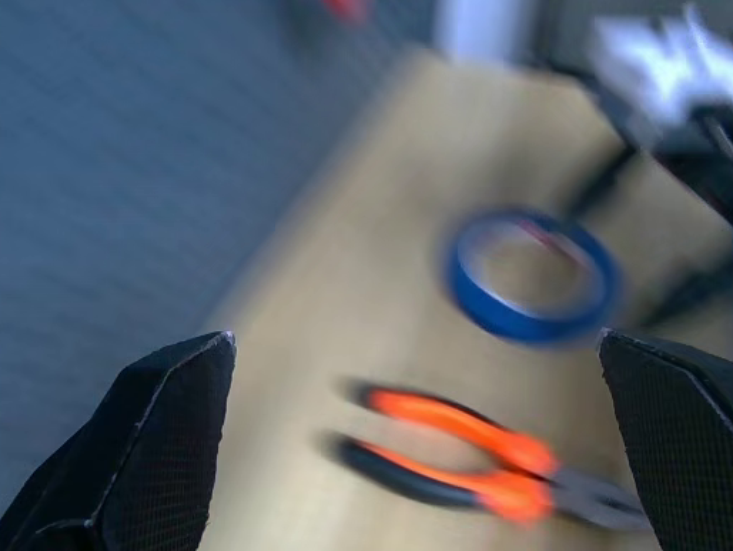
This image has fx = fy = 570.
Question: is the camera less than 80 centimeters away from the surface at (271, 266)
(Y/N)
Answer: Y

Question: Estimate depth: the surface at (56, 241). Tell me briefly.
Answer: The distance between the lens and the surface at (56, 241) is 22.7 centimeters.

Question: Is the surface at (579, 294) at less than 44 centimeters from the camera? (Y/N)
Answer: Y

